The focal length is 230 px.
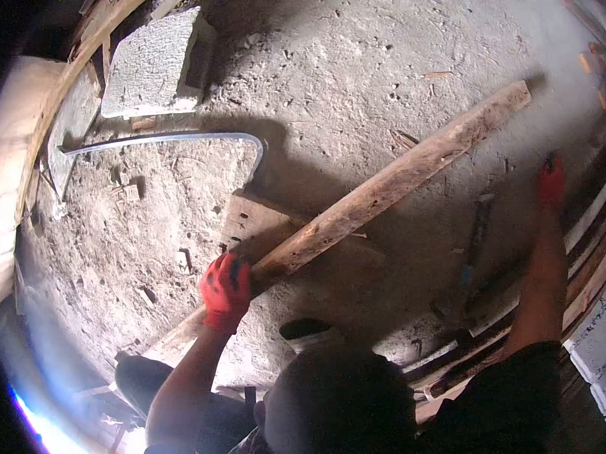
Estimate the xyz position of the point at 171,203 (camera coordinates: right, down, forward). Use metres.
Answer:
(-0.269, -0.046, 0.416)

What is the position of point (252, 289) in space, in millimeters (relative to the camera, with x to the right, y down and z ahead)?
(-85, 102, 369)

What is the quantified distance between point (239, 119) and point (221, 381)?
78.0 centimetres

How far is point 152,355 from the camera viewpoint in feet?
1.617

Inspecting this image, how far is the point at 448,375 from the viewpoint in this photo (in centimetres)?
45.7

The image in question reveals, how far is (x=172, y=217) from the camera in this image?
42.7cm

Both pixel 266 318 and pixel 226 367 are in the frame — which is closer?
pixel 266 318

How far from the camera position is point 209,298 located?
0.339 metres

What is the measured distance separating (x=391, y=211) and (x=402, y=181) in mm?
112

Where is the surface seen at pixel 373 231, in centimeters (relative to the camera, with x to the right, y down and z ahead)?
(12.9, 0.8, 41.2)

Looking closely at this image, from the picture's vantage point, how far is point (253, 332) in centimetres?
53.1

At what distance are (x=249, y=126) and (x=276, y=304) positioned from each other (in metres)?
0.364

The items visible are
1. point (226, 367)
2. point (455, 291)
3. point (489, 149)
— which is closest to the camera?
point (489, 149)

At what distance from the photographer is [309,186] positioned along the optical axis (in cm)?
39.0

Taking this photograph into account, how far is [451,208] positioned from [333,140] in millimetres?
262

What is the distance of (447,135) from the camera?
265mm

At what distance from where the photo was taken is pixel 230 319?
34.1 centimetres

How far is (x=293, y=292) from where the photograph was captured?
1.554 feet

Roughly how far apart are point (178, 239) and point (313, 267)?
293 millimetres

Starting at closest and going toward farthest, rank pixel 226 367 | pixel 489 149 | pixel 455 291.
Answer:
pixel 489 149 → pixel 455 291 → pixel 226 367

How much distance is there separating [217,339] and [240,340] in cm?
25.1

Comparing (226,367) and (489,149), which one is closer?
(489,149)
